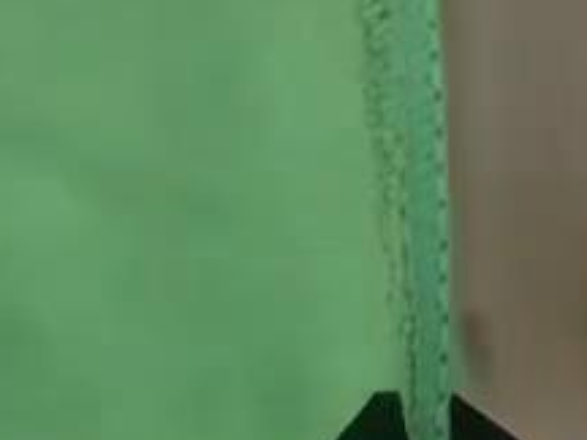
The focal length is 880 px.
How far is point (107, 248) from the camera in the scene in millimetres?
260

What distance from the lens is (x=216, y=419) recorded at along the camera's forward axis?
0.246 meters

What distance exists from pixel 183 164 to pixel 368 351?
2.94 inches

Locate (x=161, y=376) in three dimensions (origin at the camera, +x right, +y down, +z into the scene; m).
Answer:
(-0.038, 0.045, 0.252)

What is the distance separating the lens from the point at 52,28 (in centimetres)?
26.6

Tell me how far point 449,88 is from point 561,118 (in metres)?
0.030

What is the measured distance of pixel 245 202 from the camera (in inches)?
9.72

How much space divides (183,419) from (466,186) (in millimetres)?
103

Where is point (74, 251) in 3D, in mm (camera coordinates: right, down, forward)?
(-64, 10, 263)

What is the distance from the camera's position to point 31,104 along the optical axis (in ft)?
0.878

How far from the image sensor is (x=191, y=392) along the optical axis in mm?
249

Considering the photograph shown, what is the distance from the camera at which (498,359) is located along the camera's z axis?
0.754 feet

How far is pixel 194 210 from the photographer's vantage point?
252 mm

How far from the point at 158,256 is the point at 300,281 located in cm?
4.3

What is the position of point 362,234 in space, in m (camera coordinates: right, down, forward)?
(0.019, 0.004, 0.237)

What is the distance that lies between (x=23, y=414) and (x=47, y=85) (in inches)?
3.90

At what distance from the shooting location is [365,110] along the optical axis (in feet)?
0.781
